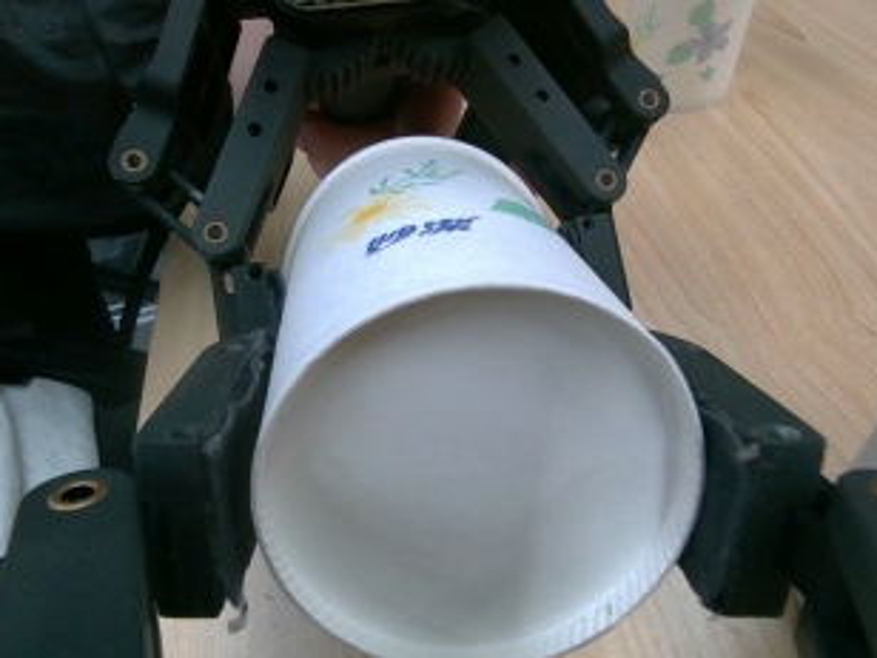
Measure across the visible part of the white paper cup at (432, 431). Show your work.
Actual size ~ 5.0 cm
Edges: (274, 567), (601, 288)
Size in the image = sqrt((601 - 274)**2 + (567 - 288)**2) = 430 px
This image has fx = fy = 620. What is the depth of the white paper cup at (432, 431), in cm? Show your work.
Depth = focal length * actual size / size in the image = 620 * 5.0 / 430 = 7.2 cm
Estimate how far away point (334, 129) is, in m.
0.18
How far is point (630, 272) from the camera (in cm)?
27.9
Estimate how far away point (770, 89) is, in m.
0.34
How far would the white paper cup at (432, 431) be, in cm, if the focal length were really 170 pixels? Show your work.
Depth = focal length * actual size / size in the image = 170 * 5.0 / 430 = 2.0 cm
